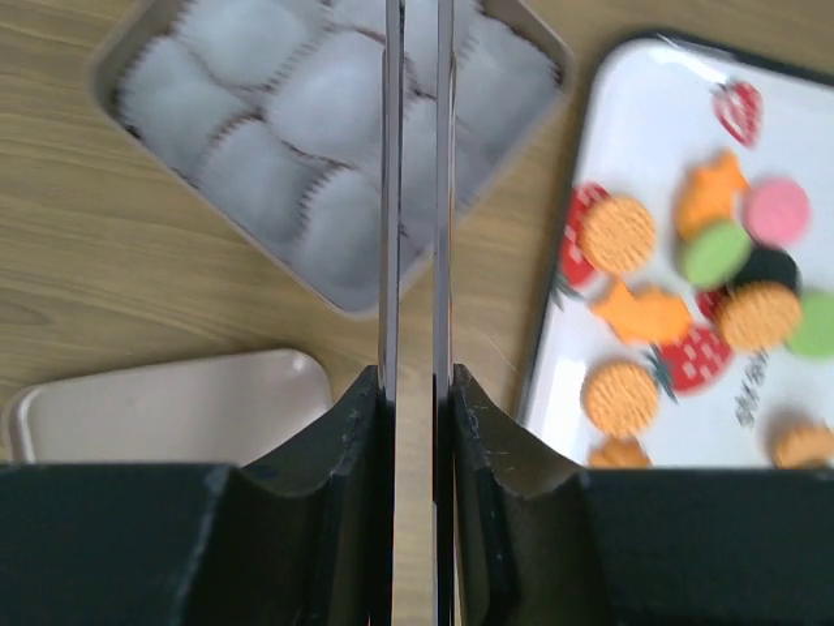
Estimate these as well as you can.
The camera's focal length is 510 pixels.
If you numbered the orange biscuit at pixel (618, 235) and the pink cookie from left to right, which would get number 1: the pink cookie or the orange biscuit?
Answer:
the orange biscuit
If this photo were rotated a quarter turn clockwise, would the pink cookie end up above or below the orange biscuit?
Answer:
below
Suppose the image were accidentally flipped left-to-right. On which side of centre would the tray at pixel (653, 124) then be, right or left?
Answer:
left
